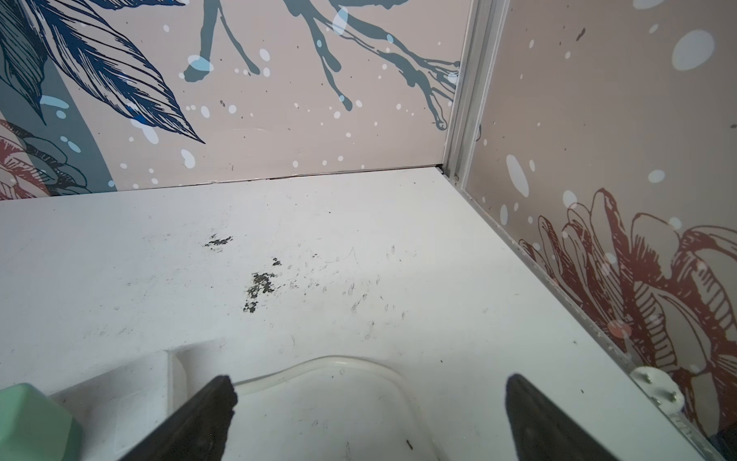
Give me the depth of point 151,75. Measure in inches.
Looks like 14.8in.

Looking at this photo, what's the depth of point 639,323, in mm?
Depth: 254mm.

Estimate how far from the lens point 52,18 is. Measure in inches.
Somewhere near 12.8in.

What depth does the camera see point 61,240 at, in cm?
I'd say 31.1cm.

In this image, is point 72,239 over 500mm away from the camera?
No.

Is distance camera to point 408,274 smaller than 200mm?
No.

